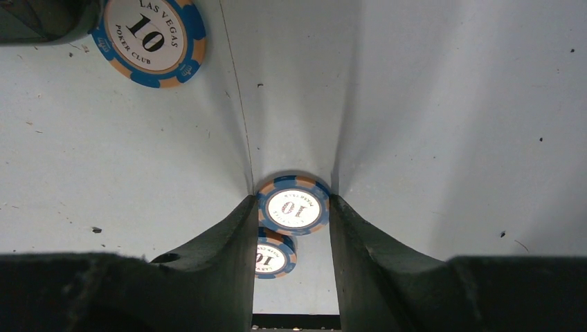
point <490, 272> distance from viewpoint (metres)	0.033
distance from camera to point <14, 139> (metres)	0.135
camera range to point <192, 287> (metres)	0.049
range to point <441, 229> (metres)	0.160
